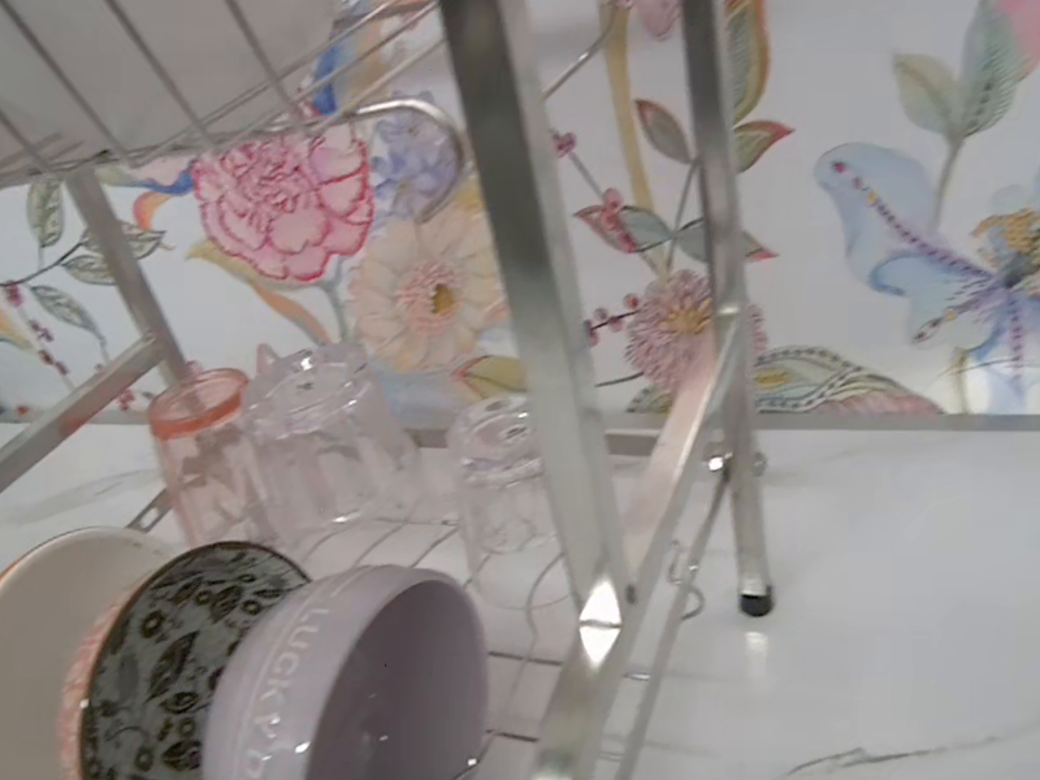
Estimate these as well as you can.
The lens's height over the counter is 0.31 m.
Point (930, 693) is 0.00 m above the counter.
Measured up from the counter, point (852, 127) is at 0.14 m.
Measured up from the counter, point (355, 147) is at 0.17 m.
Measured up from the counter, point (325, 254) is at 0.10 m.
